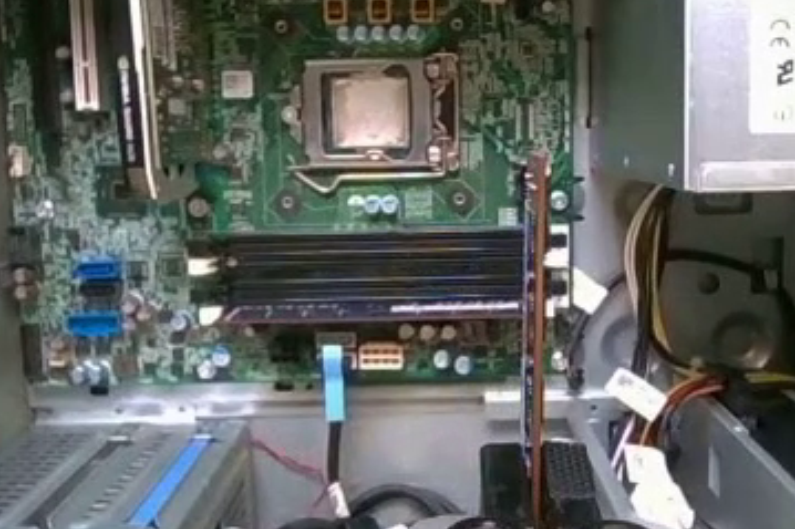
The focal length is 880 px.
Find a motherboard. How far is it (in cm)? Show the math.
Pixel: (288, 67)
Endpoints: (5, 84), (572, 77)
Apparent span = √((572 - 5)² + (84 - 77)²) = 567 px
Physical span ≈ 24.3 cm
Depth = focal length · physical span / apparent span = 880 · 24.3 / 567 = 37.7 cm
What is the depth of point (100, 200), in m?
0.379
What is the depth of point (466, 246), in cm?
38.2
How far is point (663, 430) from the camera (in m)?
0.380
